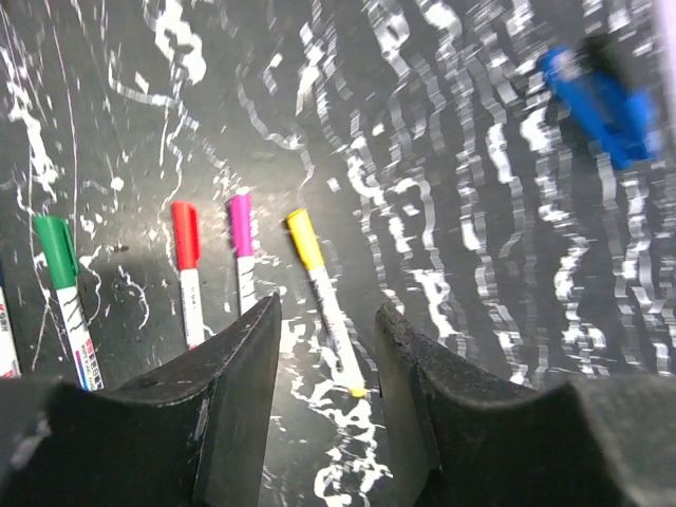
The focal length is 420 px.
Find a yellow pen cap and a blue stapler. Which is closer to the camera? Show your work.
Yellow pen cap: pixel (299, 222), depth ≈ 28.1 cm
Blue stapler: pixel (614, 108), depth ≈ 38.6 cm
Depths: 28.1 < 38.6
Closer to the camera: yellow pen cap
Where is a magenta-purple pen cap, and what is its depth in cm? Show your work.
Location: (240, 205)
Edge pixels: (240, 194), (242, 256)
Apparent size = sqrt((242 - 240)^2 + (256 - 194)^2) = 62 px
True size ≈ 3.9 cm
Depth = focal length * true size / apparent size = 420 * 3.9 / 62 = 26.4 cm
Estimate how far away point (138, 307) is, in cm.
25.1
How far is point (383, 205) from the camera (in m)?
0.322
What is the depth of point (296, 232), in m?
0.282
